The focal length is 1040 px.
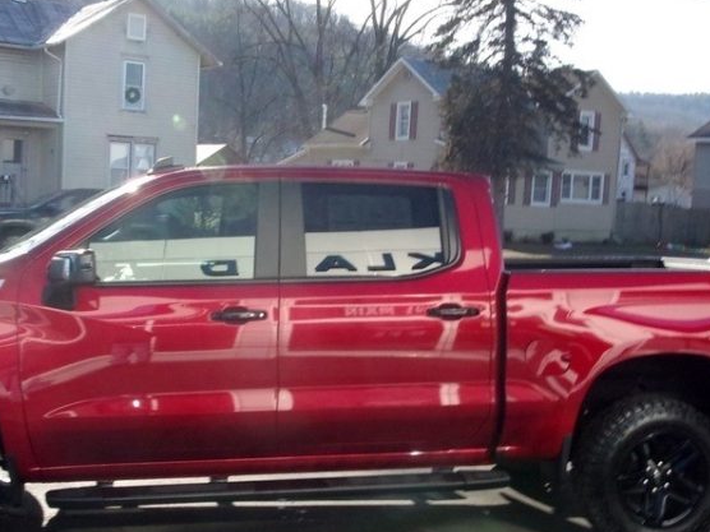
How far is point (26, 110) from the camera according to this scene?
36540mm

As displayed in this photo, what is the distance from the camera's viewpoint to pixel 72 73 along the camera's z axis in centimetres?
3682

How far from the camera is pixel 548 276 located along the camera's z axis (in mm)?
5428

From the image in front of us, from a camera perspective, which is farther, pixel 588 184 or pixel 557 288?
pixel 588 184

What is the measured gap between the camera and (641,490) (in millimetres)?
5546

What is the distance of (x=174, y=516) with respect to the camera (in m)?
5.57

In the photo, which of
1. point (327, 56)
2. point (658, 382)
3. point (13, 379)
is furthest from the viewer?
point (327, 56)

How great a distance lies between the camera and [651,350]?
5.49 meters

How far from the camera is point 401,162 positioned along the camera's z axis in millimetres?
46885

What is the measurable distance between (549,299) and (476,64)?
1259 inches

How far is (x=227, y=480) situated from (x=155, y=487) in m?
0.56

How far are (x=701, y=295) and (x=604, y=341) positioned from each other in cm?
60

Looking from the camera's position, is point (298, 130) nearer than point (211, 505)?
No

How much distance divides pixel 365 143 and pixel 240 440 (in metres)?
45.3

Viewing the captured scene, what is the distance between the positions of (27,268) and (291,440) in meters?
1.54

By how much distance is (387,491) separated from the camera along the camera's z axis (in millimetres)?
5239

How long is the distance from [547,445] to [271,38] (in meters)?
56.1

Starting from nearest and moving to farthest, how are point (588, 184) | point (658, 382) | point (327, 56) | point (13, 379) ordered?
point (13, 379), point (658, 382), point (588, 184), point (327, 56)

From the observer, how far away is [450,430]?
5.34 meters

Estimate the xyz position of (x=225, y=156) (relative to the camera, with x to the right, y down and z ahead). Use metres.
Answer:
(-6.43, -5.44, 51.28)

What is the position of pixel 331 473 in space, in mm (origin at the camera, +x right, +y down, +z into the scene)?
(-138, 1208, 5981)

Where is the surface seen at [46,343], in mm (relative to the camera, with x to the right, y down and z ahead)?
(-1450, 366, 4813)
